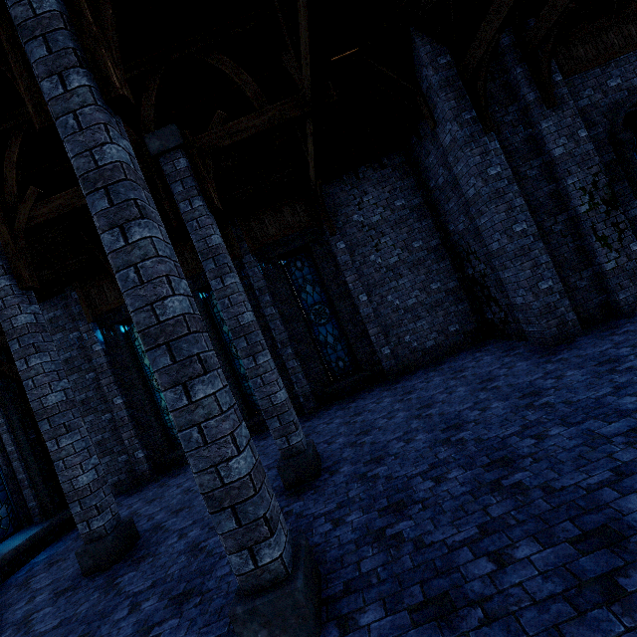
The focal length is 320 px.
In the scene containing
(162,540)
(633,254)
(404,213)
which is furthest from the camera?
(404,213)

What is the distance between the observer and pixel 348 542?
12.7 feet

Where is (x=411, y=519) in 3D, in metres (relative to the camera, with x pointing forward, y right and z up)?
(3.83, 1.12, -2.41)

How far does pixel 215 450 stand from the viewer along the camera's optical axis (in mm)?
2961

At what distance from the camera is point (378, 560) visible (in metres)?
3.41

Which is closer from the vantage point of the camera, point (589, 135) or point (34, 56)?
point (34, 56)

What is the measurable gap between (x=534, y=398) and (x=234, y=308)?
5581mm

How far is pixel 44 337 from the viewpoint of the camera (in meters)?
6.33

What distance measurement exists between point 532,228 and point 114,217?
848cm

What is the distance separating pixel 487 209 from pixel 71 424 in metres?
10.2

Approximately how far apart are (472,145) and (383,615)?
8.90 m

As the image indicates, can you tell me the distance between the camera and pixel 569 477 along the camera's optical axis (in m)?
3.45

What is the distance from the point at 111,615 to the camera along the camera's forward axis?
4.39m

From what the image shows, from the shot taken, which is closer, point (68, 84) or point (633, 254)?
point (68, 84)

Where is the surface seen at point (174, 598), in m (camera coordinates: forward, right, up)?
(4.19, -1.89, -3.68)

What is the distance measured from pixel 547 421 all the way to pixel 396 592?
3.29 meters

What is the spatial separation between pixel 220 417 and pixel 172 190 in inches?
199

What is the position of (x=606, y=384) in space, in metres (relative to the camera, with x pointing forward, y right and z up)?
(4.96, 4.49, -1.03)

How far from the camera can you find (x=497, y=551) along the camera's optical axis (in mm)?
2941

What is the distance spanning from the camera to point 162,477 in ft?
34.8

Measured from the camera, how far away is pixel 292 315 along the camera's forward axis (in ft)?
36.3

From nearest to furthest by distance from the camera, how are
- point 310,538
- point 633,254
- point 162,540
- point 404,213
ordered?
point 310,538
point 162,540
point 633,254
point 404,213

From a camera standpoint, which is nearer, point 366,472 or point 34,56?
point 34,56
